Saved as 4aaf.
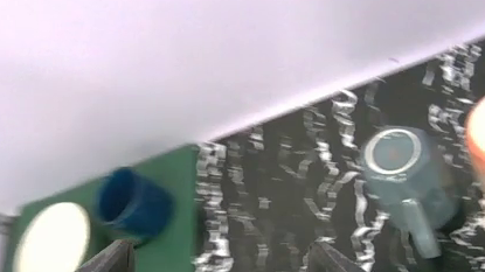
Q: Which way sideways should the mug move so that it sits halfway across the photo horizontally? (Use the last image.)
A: Left.
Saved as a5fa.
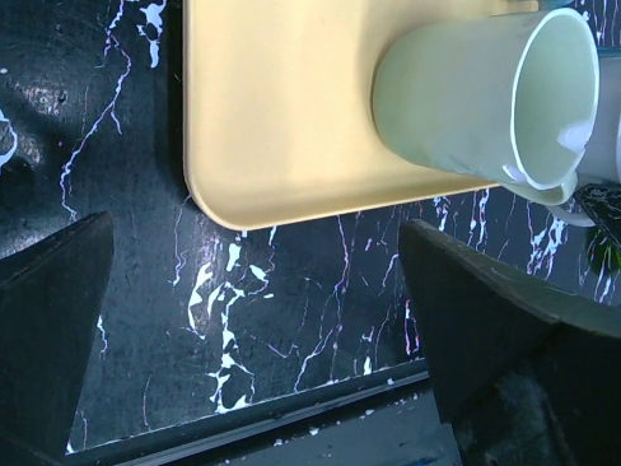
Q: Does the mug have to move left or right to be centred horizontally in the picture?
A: Left.
